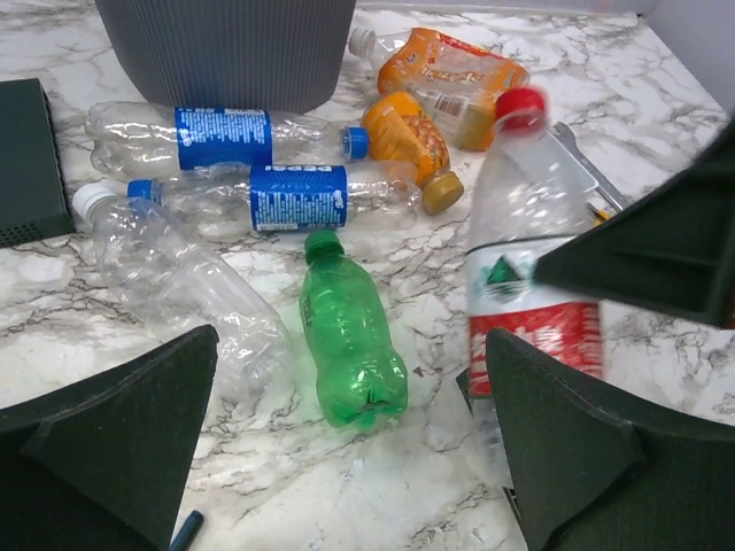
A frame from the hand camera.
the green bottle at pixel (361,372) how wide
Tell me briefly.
The green bottle at pixel (361,372) is approximately 0.057 m in width.
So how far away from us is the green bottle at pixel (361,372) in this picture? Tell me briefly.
The green bottle at pixel (361,372) appears at a camera distance of 0.282 m.
